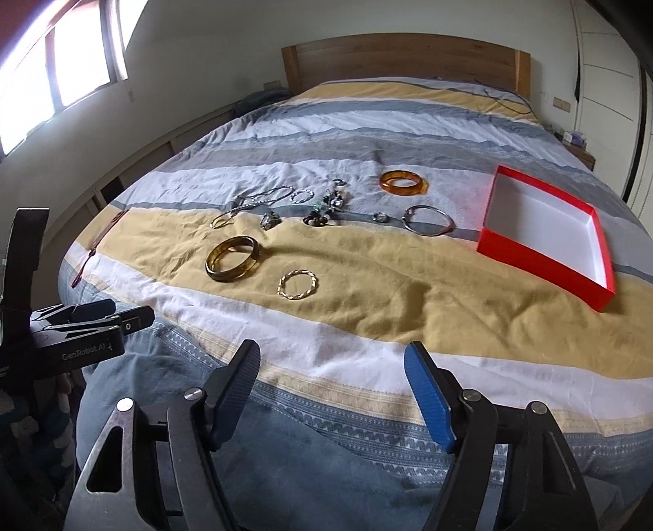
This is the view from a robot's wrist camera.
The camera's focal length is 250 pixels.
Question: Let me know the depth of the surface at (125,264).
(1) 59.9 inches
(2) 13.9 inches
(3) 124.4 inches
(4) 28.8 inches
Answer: (2)

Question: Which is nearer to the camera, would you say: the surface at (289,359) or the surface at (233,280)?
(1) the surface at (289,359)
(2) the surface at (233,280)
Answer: (1)

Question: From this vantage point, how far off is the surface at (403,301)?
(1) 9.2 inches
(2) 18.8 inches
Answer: (1)

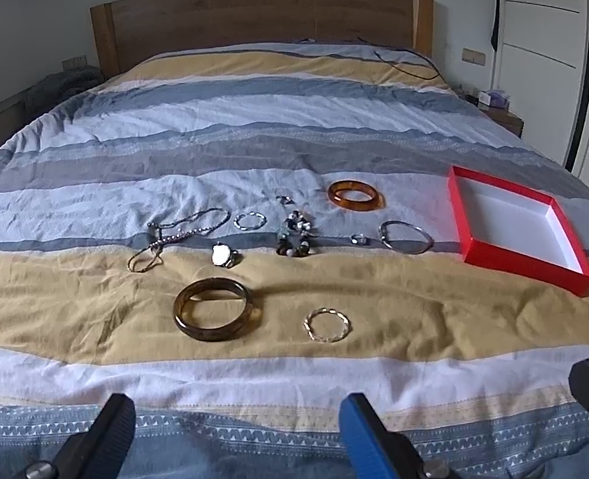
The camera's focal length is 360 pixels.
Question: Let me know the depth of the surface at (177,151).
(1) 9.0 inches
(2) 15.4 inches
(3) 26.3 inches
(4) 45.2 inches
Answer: (3)

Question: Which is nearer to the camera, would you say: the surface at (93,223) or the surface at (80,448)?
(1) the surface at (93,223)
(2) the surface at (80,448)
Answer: (2)

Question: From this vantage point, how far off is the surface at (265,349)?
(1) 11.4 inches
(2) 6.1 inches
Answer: (1)

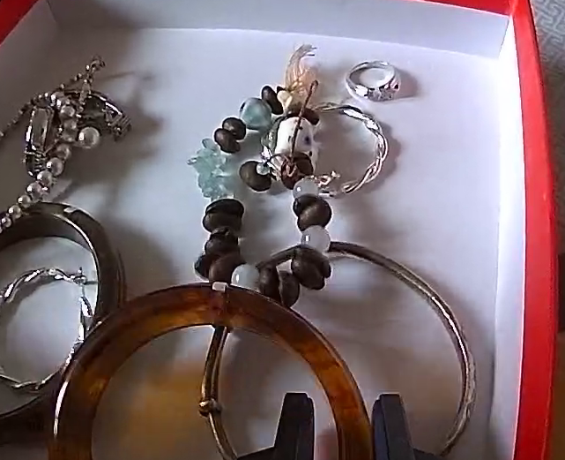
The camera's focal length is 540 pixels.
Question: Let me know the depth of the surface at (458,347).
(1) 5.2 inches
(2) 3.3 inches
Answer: (1)

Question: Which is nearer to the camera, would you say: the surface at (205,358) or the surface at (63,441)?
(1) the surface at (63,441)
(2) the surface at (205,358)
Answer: (1)

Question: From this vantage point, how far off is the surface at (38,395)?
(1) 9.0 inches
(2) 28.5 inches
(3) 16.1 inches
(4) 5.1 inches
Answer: (4)

